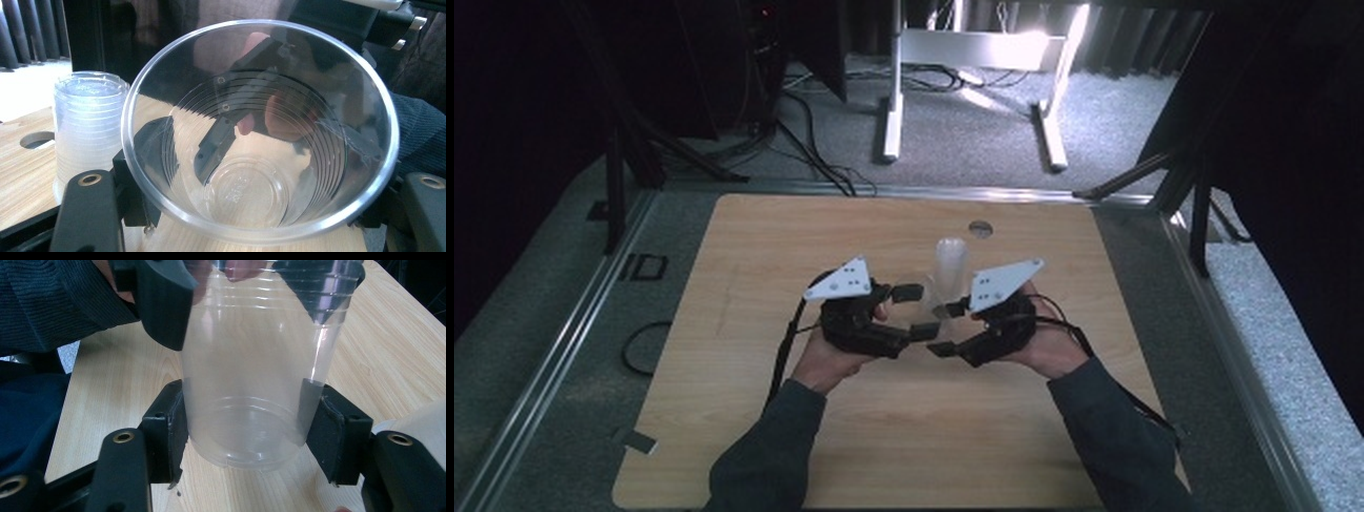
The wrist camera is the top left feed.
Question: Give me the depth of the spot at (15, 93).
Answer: 61.3 inches

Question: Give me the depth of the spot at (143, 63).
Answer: 58.6 inches

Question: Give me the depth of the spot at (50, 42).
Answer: 79.2 inches

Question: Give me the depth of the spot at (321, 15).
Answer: 5.2 inches

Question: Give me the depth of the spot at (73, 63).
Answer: 50.0 inches

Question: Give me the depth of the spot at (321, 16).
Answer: 5.3 inches

